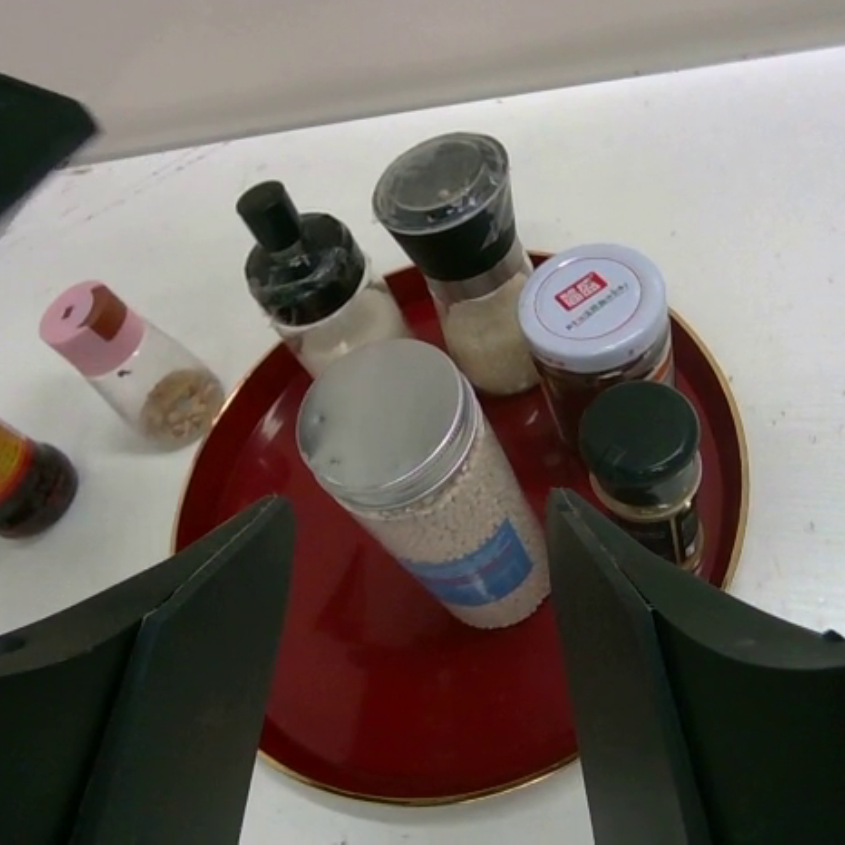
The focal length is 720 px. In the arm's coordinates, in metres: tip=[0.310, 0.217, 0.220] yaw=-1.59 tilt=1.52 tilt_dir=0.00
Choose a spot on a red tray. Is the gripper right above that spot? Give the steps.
Red tray: pixel (399, 704)
Where the gripper would land: (590, 725)
Gap right in the picture ≈ -0.085 m
Gap up in the picture ≈ 0.016 m
Picture right, in the arm's axes = (cos(yaw), sin(yaw)) = (cos(-1.59), sin(-1.59)) = (-0.019, -1.000)
Picture up, in the arm's axes = (-sin(yaw), cos(yaw)) = (1.000, -0.019)
Move = gap right * picture right + gap up * picture up = -0.085 * (-0.019, -1.000) + 0.016 * (1.000, -0.019) = (0.018, 0.085) m
New position = tip + move = (0.310, 0.217) + (0.018, 0.085) = (0.328, 0.302) m
Distance to move = sqrt(0.018^2 + 0.085^2) = 0.087 m
Lined up (within 0.02 m)? 0.087 >= 0.02, so no
